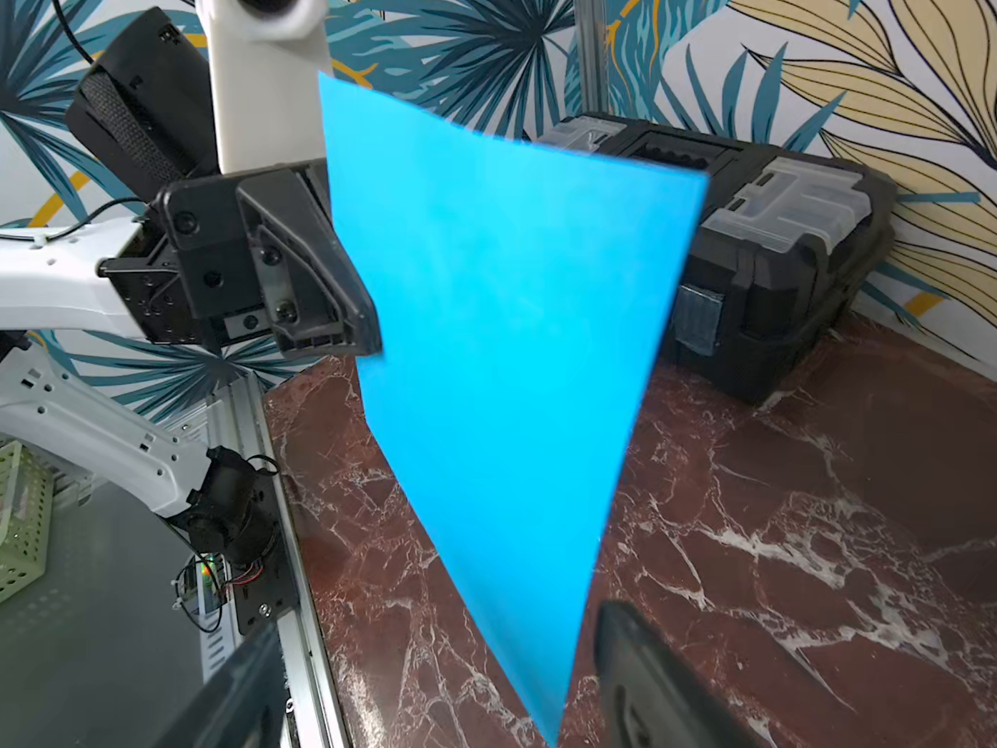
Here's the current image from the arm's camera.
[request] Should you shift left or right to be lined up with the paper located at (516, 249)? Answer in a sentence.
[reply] For the paper, it's right.
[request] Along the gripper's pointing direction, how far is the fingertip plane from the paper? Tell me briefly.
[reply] About 0.009 m, forward only.
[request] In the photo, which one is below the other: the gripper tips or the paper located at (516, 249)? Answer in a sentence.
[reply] The gripper tips appear below the paper located at (516, 249) in the photo.
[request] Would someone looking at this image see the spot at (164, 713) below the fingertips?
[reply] Yes.
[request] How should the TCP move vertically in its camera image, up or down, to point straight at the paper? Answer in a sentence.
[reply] Shift up.
